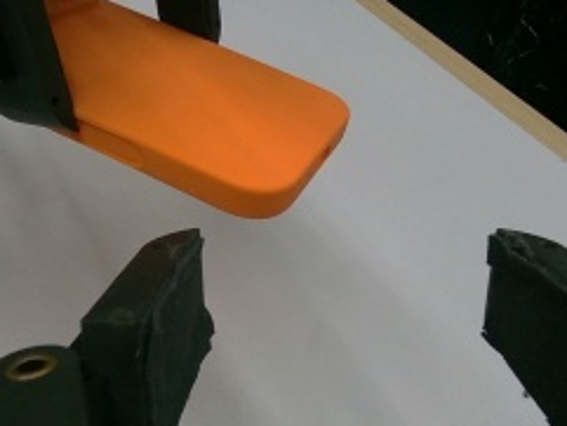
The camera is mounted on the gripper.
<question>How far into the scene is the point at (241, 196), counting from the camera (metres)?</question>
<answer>Estimated at 0.136 m.</answer>
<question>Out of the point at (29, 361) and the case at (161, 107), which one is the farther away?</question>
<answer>The case at (161, 107) is further.</answer>
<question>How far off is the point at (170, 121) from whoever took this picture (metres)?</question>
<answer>Close to 0.150 m.</answer>
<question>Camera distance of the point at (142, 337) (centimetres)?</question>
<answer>6.6 cm from the camera.</answer>
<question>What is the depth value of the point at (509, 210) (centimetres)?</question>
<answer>The point at (509, 210) sits about 35.2 cm away.</answer>
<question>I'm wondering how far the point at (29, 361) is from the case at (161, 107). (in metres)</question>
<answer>Somewhere around 0.103 m.</answer>
